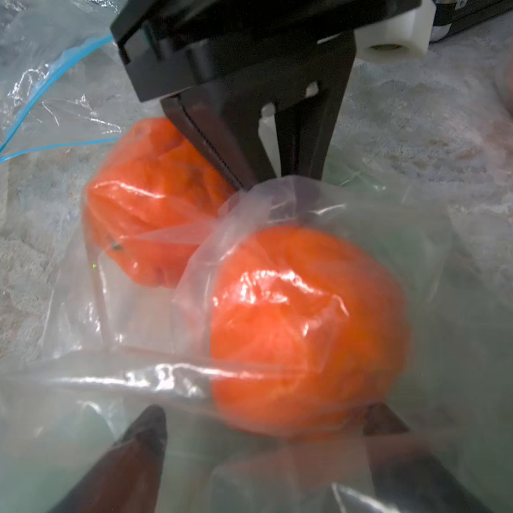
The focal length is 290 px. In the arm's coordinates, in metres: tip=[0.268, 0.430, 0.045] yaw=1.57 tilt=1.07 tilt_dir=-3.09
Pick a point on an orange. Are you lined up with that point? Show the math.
Orange: at (155, 187)
Spot straight below the gripper: (268, 430)
Gap right in the image ≈ -0.041 m
Gap up in the image ≈ 0.073 m
Image right, in the arm's axes = (cos(yaw), sin(yaw)) = (cos(1.57), sin(1.57)) = (0.001, 1.000)
Image up, in the arm's axes = (-sin(yaw), cos(yaw)) = (-1.000, 0.001)
Move = gap right × image right + gap up × image up = -0.041 × (0.001, 1.000) + 0.073 × (-1.000, 0.001) = (-0.073, -0.041) m
Target = tip + move = (0.268, 0.430) + (-0.073, -0.041) = (0.195, 0.389) m
Length of the move = √((-0.073)² + (-0.041)²) = 0.084 m
Lined up (within 0.02 m)? 0.084 ≥ 0.02, so no
